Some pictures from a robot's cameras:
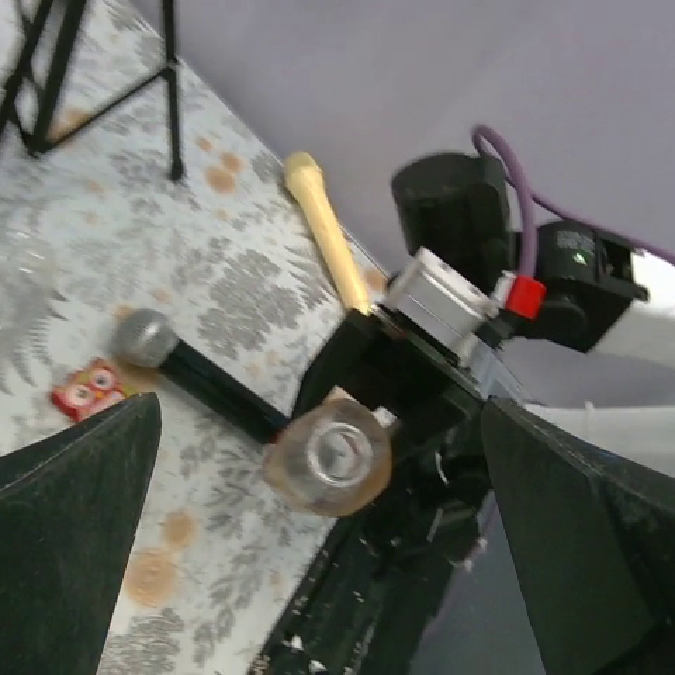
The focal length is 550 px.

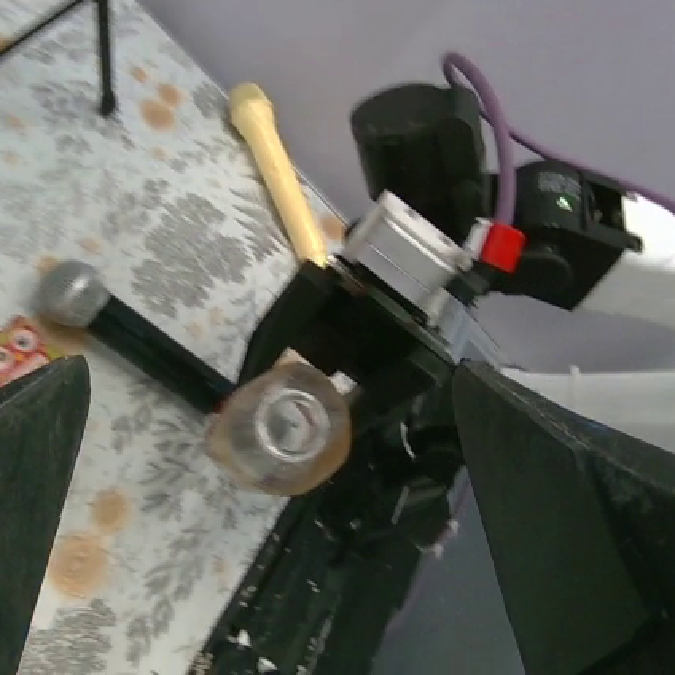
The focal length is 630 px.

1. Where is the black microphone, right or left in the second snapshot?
left
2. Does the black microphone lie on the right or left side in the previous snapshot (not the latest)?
left
